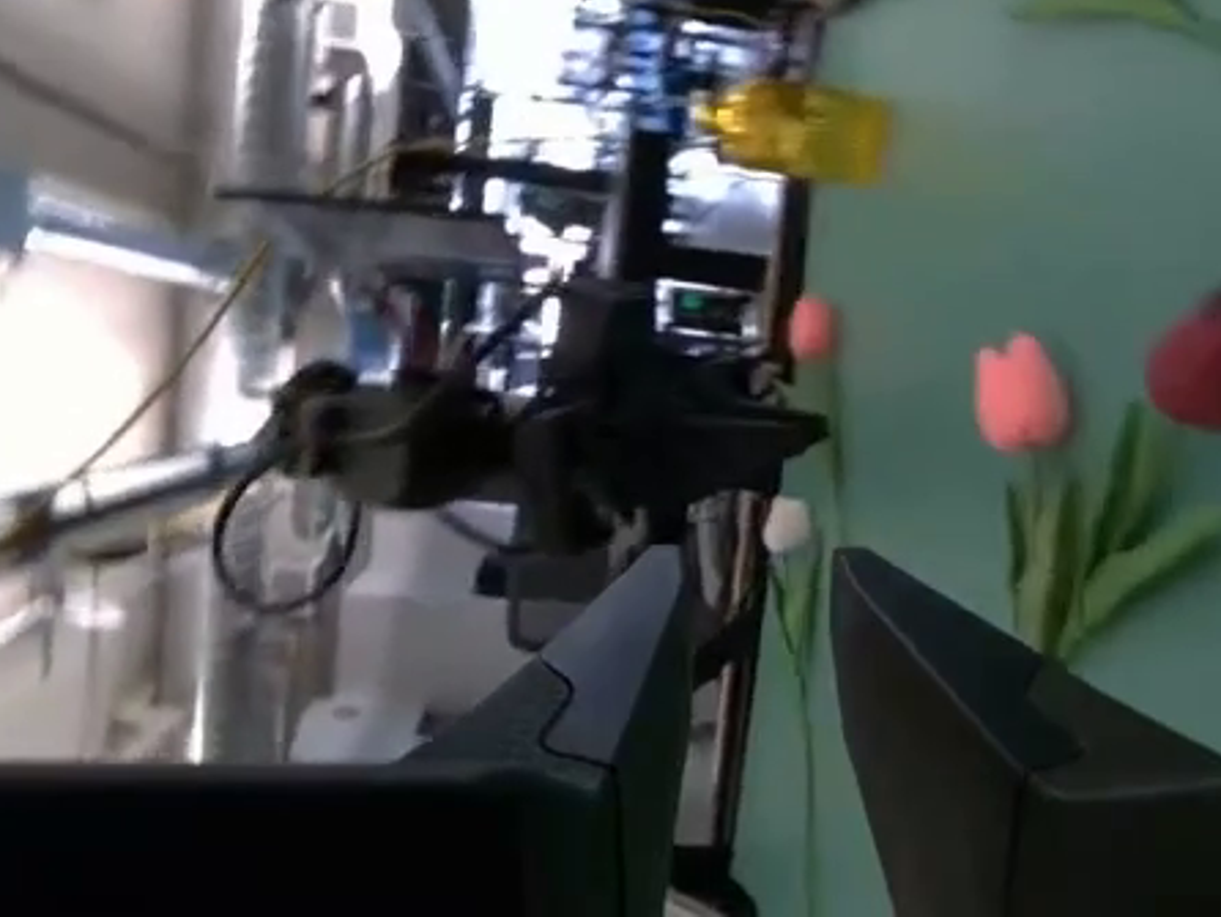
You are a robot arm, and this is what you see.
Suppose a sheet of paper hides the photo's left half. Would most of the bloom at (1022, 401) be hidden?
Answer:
no
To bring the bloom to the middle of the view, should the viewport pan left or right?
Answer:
right
